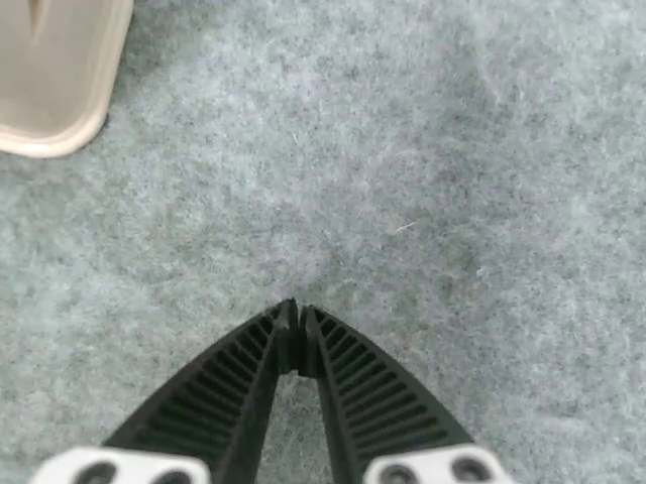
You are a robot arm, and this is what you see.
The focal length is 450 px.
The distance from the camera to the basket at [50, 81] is 12.3 centimeters.
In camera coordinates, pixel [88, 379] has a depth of 13.6 centimeters.
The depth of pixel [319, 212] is 15.5 centimeters.
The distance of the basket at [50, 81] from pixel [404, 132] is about 11.0 centimeters.
